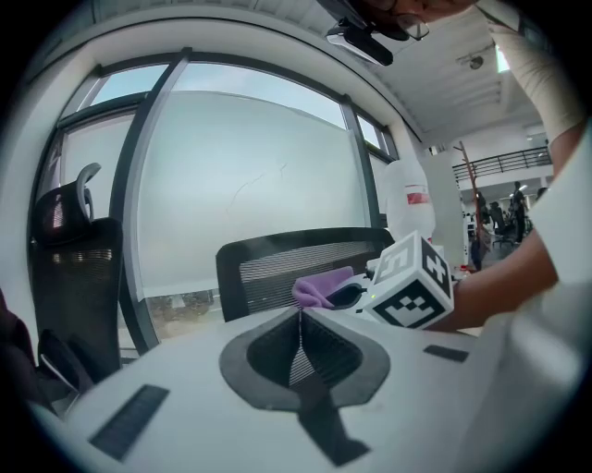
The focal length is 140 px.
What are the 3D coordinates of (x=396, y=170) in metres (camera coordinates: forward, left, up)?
(0.623, -0.540, 0.366)

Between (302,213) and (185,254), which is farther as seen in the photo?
(302,213)

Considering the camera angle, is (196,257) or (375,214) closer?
(196,257)

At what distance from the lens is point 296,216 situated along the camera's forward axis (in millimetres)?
882

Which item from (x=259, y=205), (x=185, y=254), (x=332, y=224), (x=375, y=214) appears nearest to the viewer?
(x=185, y=254)

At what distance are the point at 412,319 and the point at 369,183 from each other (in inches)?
53.47

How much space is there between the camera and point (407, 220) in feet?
2.05

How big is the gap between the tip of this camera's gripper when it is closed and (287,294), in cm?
16.5

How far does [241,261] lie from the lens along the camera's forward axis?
24.4cm

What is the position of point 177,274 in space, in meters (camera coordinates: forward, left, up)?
(0.550, 0.591, -0.185)

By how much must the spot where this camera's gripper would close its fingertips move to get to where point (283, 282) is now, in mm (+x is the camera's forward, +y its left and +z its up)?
(159, 35, -36)

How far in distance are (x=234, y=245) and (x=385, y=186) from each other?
0.84 meters

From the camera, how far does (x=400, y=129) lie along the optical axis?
4.726 feet

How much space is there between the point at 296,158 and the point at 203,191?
632 mm

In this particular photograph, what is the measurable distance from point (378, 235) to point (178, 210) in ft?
2.85

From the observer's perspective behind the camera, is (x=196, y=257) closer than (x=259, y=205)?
Yes

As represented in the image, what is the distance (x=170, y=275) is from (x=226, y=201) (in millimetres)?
475

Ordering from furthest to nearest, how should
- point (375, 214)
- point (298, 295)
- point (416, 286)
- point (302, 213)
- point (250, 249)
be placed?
point (375, 214) > point (302, 213) > point (250, 249) > point (298, 295) > point (416, 286)

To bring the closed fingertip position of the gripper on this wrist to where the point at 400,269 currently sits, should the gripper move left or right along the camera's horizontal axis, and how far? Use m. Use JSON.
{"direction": "right", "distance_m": 0.096}

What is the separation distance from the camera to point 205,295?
62.3 cm

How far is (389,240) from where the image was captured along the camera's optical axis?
40.9 centimetres

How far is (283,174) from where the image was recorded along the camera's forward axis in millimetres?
847

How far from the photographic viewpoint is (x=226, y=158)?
0.68 m

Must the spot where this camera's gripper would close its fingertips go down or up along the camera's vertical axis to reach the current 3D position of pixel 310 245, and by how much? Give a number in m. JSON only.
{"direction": "up", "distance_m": 0.035}

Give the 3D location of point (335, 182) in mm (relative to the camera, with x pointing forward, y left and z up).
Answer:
(1061, -307, 445)

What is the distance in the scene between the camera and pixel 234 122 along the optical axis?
2.259 ft

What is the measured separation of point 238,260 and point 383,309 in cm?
23.1
